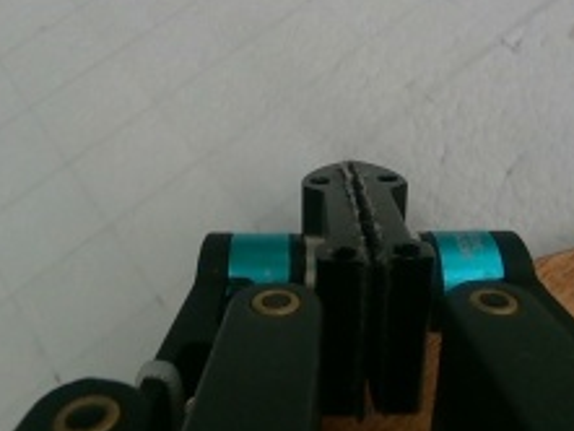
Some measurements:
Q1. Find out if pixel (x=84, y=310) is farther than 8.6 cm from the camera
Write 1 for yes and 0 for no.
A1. 1

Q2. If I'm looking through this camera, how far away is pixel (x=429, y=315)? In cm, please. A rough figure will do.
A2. 7

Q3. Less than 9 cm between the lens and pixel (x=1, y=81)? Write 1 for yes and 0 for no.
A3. 0

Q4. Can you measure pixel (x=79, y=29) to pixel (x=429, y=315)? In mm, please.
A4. 116

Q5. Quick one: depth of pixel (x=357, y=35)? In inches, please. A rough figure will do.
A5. 5

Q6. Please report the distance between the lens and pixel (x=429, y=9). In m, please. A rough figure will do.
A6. 0.13

